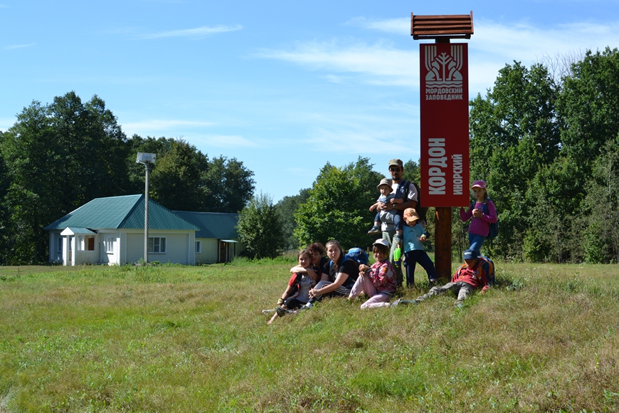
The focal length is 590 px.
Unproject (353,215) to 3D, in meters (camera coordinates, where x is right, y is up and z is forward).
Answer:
(4.15, -0.84, 55.94)

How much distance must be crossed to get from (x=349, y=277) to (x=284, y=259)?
33.6 metres

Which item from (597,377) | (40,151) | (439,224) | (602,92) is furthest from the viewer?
(40,151)

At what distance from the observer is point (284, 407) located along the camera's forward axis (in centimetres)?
492

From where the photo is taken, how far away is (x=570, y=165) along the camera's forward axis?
1518 inches

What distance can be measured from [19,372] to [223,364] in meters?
2.40

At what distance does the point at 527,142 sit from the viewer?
1639 inches

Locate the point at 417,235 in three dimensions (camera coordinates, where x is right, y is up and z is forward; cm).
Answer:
(168, -45, 916)

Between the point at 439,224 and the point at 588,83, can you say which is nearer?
the point at 439,224

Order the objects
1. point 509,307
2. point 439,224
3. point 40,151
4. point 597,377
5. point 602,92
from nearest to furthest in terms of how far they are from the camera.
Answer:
point 597,377, point 509,307, point 439,224, point 602,92, point 40,151

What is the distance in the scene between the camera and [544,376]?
467 cm

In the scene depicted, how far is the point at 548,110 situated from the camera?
4238 centimetres

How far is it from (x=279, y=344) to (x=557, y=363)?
129 inches

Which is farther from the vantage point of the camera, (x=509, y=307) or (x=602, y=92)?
(x=602, y=92)

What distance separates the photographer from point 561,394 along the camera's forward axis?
429 centimetres

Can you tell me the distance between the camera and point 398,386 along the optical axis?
5082 mm

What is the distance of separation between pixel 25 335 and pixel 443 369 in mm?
6771

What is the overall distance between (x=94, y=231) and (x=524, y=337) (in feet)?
136

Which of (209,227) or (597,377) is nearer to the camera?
(597,377)

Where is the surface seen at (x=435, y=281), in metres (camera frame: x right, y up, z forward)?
(1.97, -1.17, 9.18)

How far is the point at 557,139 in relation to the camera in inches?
1649

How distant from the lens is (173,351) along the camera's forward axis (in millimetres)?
7395

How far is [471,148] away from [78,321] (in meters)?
40.0
